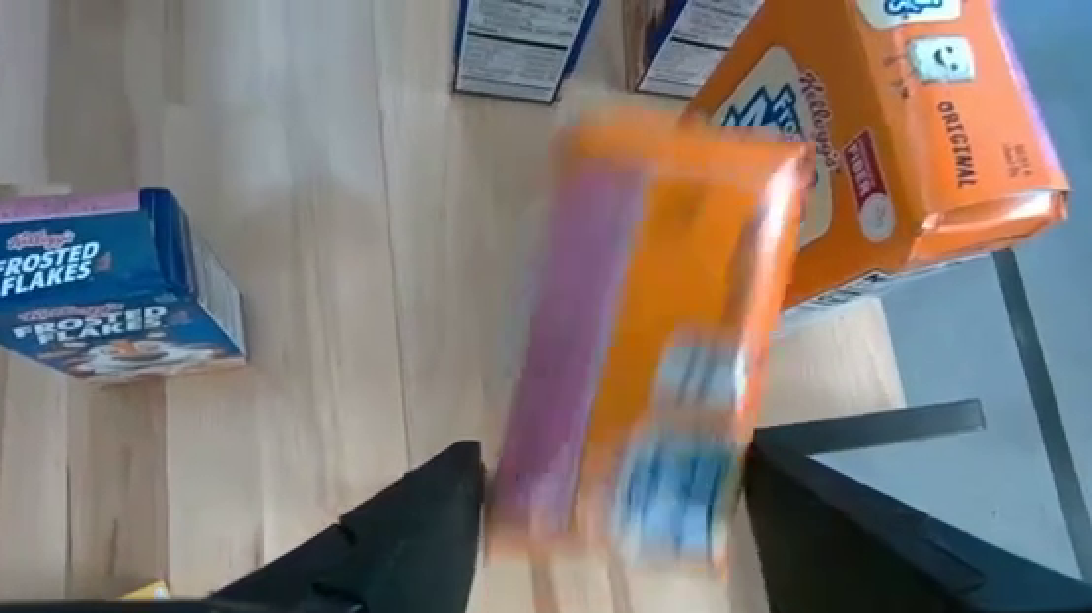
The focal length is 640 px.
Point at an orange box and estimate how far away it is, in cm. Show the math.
Pixel: (669, 257)
Endpoints: (532, 321), (762, 368)
Apparent size = √((762 − 532)² + (368 − 321)²) = 235 px
Physical size ≈ 3.6 cm
Distance from the camera = focal length × physical size ÷ apparent size = 640 × 3.6 ÷ 235 = 9.8 cm
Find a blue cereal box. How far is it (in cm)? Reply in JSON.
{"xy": [81, 278], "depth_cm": 21.5}
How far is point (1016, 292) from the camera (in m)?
1.615
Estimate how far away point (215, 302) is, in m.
0.275
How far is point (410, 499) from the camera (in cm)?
8.2
